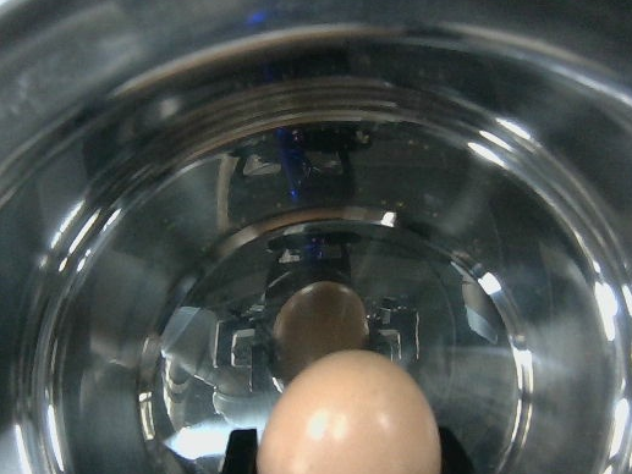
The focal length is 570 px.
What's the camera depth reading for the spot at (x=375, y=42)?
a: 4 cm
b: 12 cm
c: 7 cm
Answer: b
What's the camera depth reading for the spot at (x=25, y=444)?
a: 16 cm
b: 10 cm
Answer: a
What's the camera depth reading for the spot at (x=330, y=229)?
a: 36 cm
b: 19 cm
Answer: b
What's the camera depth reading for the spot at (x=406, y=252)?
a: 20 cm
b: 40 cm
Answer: a
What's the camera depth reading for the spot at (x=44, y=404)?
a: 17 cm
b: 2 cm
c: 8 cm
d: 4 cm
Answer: a
